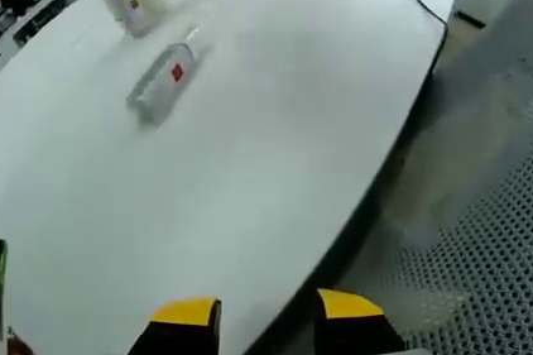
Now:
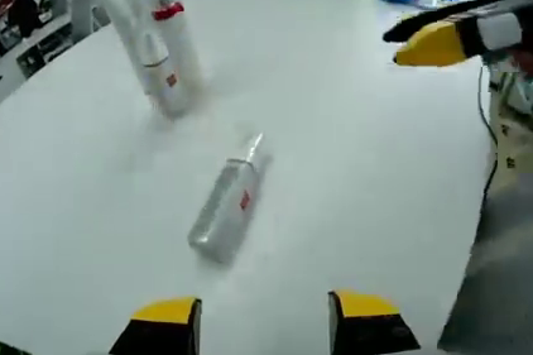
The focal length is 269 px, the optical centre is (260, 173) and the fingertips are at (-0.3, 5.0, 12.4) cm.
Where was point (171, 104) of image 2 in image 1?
[136, 23]
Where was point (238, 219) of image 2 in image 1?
[171, 88]
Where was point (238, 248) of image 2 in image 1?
[171, 112]
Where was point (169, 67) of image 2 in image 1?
out of view
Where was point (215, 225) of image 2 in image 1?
[149, 90]
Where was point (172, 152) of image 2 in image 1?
[134, 58]
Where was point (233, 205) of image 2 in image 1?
[166, 76]
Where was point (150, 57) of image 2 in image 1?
out of view
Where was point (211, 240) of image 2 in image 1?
[147, 101]
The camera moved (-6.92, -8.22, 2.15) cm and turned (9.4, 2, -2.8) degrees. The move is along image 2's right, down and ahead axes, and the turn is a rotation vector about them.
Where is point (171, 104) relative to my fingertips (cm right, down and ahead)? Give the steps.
In image 1: (136, 23)
Lens distortion: too large to triangulate
Depth by eye ~ 31.4 cm
Right of the camera ~ -11.1 cm
Down from the camera ~ -8.6 cm
From the fingertips = (right, down, depth) - fingertips = (-11.1, -8.6, 31.4) - (-0.3, 5.0, 12.4) = (-10.8, -13.6, 19.0) cm
Between the fingers? no
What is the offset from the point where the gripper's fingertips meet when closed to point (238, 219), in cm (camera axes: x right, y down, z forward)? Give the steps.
In image 1: (171, 88)
Lens distortion: too large to triangulate
Depth by eye ~ 21.3 cm
Right of the camera = (x - centre x) * depth / focal length = (238 - 260) * 21.3 / 269 = -1.7 cm
Down from the camera = (y - centre y) * depth / focal length = (219 - 173) * 21.3 / 269 = 3.6 cm
From the fingertips = (right, down, depth) - fingertips = (-1.7, 3.6, 21.3) - (-0.3, 5.0, 12.4) = (-1.4, -1.4, 8.9) cm
Between the fingers? no
